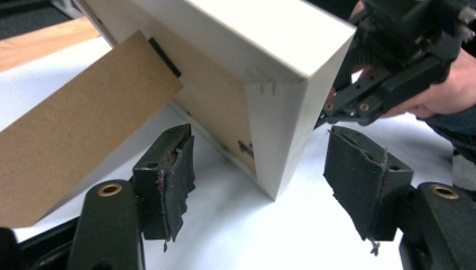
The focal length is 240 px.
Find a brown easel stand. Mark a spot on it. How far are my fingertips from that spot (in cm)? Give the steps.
Where the fingertips would meet: pixel (259, 139), depth ≈ 11.2 cm
Brown easel stand: pixel (79, 152), depth ≈ 16.1 cm
Ahead = object depth − fingertip depth = 16.1 − 11.2 = 4.9 cm
Right of the fingertips ≈ -11.6 cm
Down from the fingertips ≈ 0.9 cm
Distance = √(ahead² + right² + down²) = √(4.9² + (-11.6)² + 0.9²) = 12.6 cm
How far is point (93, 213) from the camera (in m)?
0.059
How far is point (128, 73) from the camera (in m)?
0.144
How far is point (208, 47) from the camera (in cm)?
8.4
